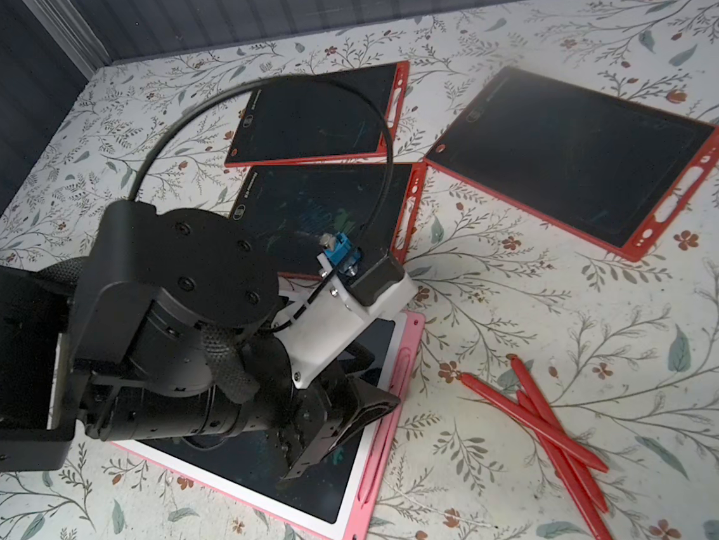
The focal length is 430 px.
1. How long is the tablet @ (588,158) please? Give it in millimetres.
I'd say 221 mm.
2. What's the camera's distance to the tablet @ (588,158)? Give it in millimetres.
389 mm, roughly.
